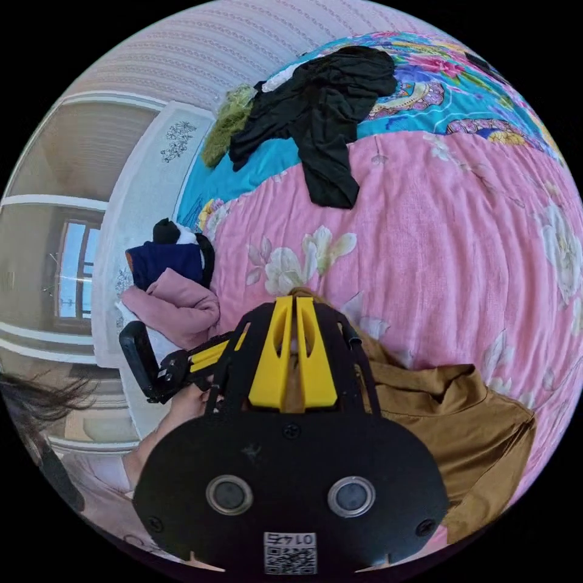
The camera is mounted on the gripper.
Operator: Pixel <384, 169> — depth?
Robot: 15.5 centimeters
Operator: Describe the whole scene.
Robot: A black gripper with yellow jaws is in front of a bed covered in pink floral fabric, with a bright blue patterned fabric beyond it. A brown garment lies near the gripper, a black garment lies farther back, and a small pile of folded clothes sits on the left. Part of a person holding the gripper can be seen at the lower left.
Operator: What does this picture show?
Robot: A hand-held gripper with yellow jaws is held over a bed with a pink floral cover and several pieces of clothing on it.
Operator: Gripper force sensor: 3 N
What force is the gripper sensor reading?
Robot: The gripper force sensor reads 3 N.
Operator: What depth would a depth sensor at the camera report for pixel <412, 318>?
Robot: 14.2 centimeters
Operator: Need to know the nearer one: pixel <233, 293> or pixel <312, 195>.
Robot: pixel <312, 195>
Operator: Along the viewing direction, how far away is the teal bedspread near <243, 164>?
Robot: 38.0 centimeters
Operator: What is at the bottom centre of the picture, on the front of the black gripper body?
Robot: A white label with a QR code
